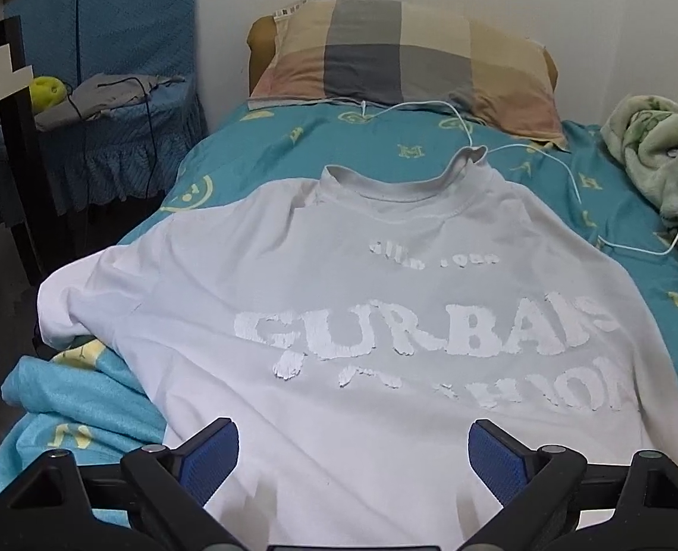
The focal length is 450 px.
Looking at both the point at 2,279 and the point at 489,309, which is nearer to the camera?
the point at 489,309

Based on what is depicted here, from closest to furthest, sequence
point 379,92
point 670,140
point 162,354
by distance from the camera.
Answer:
1. point 162,354
2. point 670,140
3. point 379,92

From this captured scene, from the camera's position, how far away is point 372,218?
0.483m

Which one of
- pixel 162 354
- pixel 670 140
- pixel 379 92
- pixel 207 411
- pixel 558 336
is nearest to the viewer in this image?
pixel 207 411

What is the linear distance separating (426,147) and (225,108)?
82.5cm

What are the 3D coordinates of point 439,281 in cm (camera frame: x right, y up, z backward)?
(9.2, -0.5, -40.1)

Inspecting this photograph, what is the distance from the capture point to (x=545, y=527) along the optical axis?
6.2 cm

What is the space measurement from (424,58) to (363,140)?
1.297 feet

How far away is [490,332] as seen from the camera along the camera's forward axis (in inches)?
13.76

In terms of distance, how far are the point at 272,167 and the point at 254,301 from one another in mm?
311

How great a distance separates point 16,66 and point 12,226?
23.10 inches

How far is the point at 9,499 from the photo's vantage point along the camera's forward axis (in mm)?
62

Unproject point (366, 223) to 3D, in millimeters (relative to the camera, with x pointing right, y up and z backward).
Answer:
(28, 55, -473)

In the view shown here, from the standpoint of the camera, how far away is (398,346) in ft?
1.079

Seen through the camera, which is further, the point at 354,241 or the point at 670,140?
the point at 670,140

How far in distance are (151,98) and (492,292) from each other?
35.35 inches

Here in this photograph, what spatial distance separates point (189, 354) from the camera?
0.278m

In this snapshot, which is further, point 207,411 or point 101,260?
point 101,260

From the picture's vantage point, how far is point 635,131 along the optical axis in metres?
0.732

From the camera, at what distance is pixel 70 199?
0.942 metres

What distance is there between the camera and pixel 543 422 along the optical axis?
0.255 m

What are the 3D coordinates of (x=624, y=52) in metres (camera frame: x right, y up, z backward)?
(0.910, 0.758, -1.096)

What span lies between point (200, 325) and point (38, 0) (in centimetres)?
133.6
